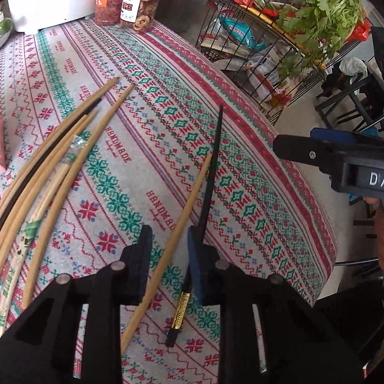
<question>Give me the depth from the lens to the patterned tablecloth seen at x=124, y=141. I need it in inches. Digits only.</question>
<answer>5.7</answer>
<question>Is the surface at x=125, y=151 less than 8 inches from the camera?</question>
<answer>yes</answer>
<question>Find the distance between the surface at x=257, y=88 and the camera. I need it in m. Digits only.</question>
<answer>0.355</answer>
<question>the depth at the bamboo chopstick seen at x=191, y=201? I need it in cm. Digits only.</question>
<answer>14.8</answer>
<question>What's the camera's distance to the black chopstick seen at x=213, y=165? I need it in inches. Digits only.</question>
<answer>6.5</answer>
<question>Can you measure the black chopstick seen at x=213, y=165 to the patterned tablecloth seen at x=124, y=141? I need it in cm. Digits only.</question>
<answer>8.2</answer>
